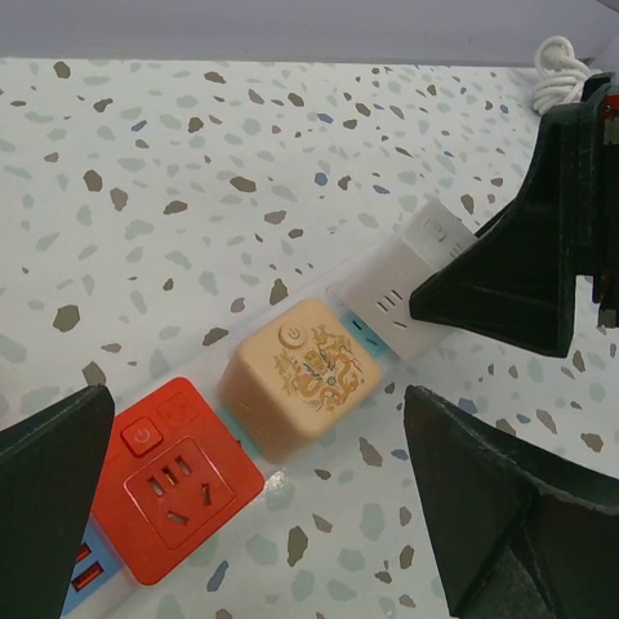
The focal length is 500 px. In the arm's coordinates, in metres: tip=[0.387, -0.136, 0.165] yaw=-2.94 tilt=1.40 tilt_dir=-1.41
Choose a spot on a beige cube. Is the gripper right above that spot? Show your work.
Beige cube: pixel (299, 373)
Going straight down, the gripper lands at: (220, 456)
Gap right in the image ~ 0.034 m
Gap up in the image ~ 0.041 m
Image right, in the arm's axes = (cos(yaw), sin(yaw)) = (cos(-2.94), sin(-2.94)) = (-0.980, -0.200)
Image up, in the arm's axes = (-sin(yaw), cos(yaw)) = (0.200, -0.980)
Move = gap right * image right + gap up * image up = 0.034 * (-0.980, -0.200) + 0.041 * (0.200, -0.980) = (-0.025, -0.047) m
New position = tip + move = (0.387, -0.136) + (-0.025, -0.047) = (0.362, -0.183) m
Distance to move = sqrt((-0.025)**2 + (-0.047)**2) = 0.053 m
Lined up (within 0.02 m)? 0.053 >= 0.02, so no
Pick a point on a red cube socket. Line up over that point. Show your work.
Red cube socket: pixel (177, 476)
Going straight down, the gripper lands at: (220, 456)
Gap right in the image ~ -0.016 m
Gap up in the image ~ -0.009 m
Image right, in the arm's axes = (cos(yaw), sin(yaw)) = (cos(-2.94), sin(-2.94)) = (-0.980, -0.200)
Image up, in the arm's axes = (-sin(yaw), cos(yaw)) = (0.200, -0.980)
Move = gap right * image right + gap up * image up = -0.016 * (-0.980, -0.200) + (-0.009) * (0.200, -0.980) = (0.014, 0.012) m
New position = tip + move = (0.387, -0.136) + (0.014, 0.012) = (0.401, -0.124) m
Distance to move = sqrt(0.014**2 + 0.012**2) = 0.018 m
Lined up already (within 0.02 m)? 0.018 < 0.02, so yes
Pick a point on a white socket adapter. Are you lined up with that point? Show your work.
White socket adapter: pixel (435, 237)
Going straight down, the gripper lands at: (220, 456)
Gap right in the image ~ 0.104 m
Gap up in the image ~ 0.118 m
Image right, in the arm's axes = (cos(yaw), sin(yaw)) = (cos(-2.94), sin(-2.94)) = (-0.980, -0.200)
Image up, in the arm's axes = (-sin(yaw), cos(yaw)) = (0.200, -0.980)
Move = gap right * image right + gap up * image up = 0.104 * (-0.980, -0.200) + 0.118 * (0.200, -0.980) = (-0.078, -0.136) m
New position = tip + move = (0.387, -0.136) + (-0.078, -0.136) = (0.309, -0.272) m
Distance to move = sqrt((-0.078)**2 + (-0.136)**2) = 0.157 m
Lined up (within 0.02 m)? 0.157 >= 0.02, so no
